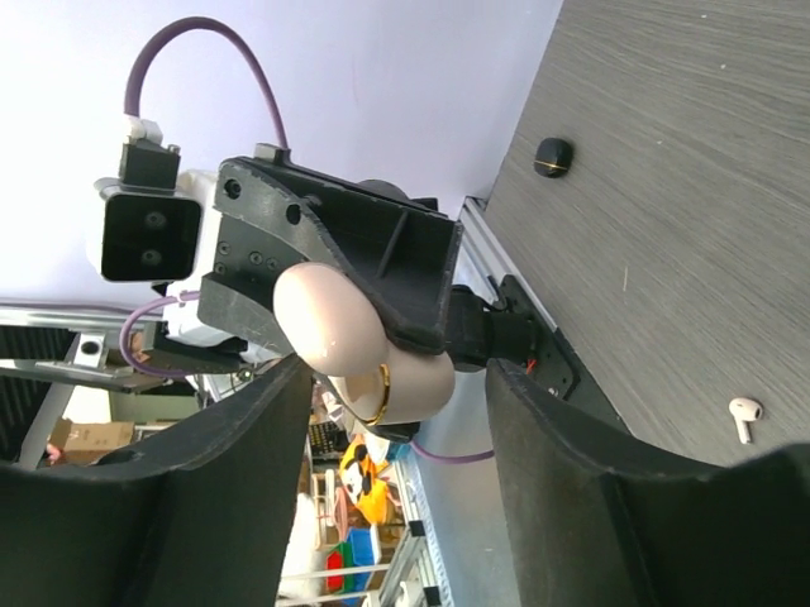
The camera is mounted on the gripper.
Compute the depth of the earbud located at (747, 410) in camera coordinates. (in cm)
33.5 cm.
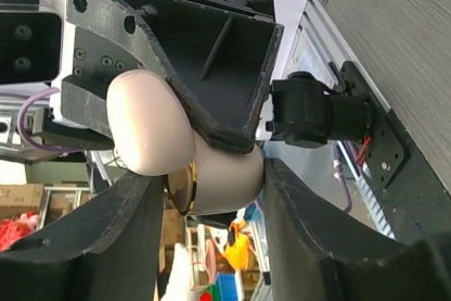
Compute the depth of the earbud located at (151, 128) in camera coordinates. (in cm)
11.8 cm.
